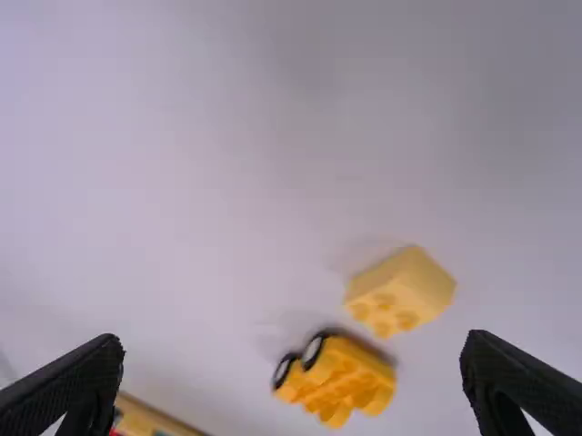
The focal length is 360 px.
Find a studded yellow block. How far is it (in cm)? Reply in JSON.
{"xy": [400, 292], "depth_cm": 16.1}
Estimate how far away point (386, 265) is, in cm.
17.4
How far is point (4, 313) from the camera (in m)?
0.403
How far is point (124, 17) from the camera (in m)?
0.136
